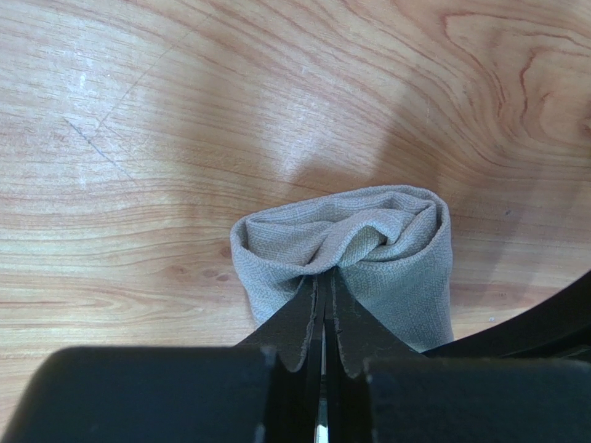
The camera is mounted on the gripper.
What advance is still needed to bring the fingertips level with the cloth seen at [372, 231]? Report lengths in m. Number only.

0.005

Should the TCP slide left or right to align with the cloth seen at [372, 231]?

right

